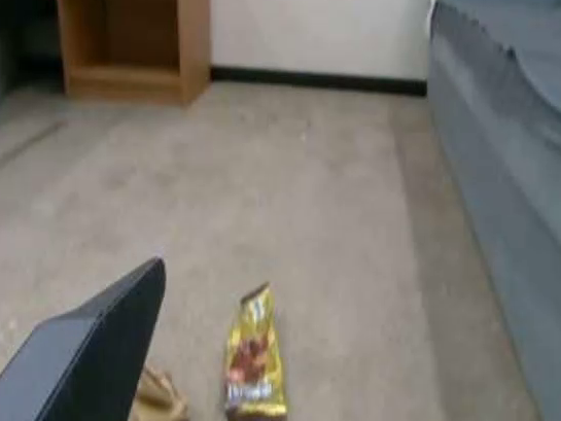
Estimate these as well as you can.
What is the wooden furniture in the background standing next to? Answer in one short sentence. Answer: It is standing next to a white wall.
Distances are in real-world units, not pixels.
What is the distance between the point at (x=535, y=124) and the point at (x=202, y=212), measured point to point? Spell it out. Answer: Two feet.
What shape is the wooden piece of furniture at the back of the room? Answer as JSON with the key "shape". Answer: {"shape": "boxy"}
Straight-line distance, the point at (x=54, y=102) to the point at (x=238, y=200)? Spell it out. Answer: Three feet.
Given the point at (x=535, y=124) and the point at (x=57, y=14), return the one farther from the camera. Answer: The point at (x=57, y=14).
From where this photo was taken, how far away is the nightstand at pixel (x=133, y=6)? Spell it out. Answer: Six feet.
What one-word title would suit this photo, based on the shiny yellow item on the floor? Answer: Wrapper
